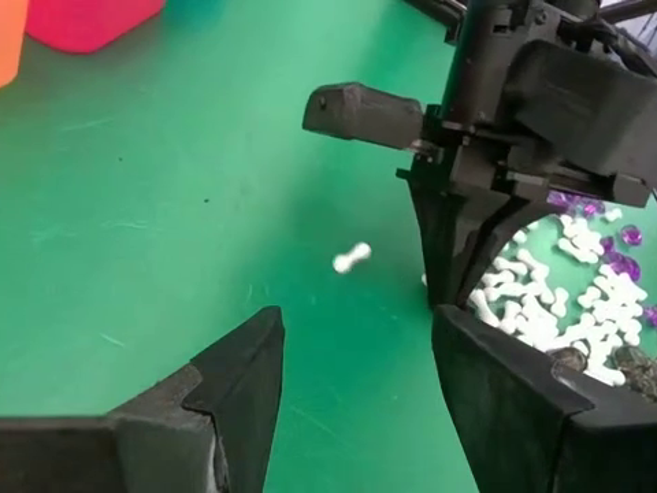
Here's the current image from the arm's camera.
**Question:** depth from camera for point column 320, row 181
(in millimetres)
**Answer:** 279 mm.

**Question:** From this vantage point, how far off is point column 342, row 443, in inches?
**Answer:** About 6.9 in.

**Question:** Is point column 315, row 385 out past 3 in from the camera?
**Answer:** yes

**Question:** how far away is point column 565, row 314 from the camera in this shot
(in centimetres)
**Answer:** 29.8 cm or so.

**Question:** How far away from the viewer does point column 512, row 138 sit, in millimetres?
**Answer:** Looks like 200 mm.

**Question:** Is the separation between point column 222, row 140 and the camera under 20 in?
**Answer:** yes

